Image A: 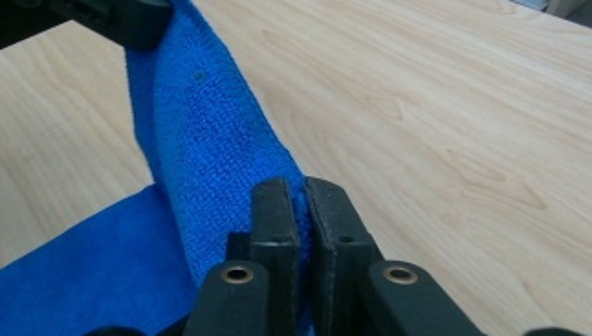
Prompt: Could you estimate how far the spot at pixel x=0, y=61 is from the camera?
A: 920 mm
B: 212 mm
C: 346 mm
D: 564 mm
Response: C

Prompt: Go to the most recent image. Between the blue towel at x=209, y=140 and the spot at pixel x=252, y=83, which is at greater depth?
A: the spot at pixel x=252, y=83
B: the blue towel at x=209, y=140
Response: A

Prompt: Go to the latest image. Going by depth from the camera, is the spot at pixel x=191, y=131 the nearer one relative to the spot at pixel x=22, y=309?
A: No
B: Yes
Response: B

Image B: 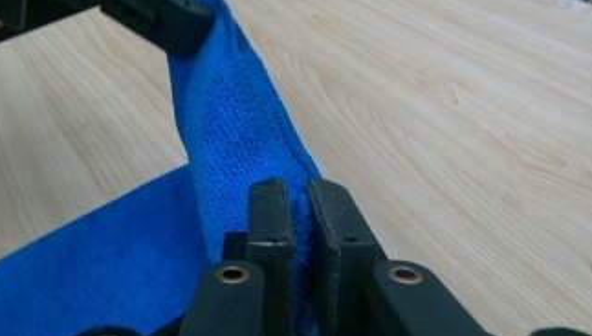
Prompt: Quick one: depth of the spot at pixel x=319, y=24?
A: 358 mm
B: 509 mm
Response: A

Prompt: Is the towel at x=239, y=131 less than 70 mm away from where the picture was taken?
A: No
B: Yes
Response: A

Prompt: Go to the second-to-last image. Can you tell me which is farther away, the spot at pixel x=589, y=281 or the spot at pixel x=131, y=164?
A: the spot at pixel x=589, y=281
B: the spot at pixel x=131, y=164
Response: B

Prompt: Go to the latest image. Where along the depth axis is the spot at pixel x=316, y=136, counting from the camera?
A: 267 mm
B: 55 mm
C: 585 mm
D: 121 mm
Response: A

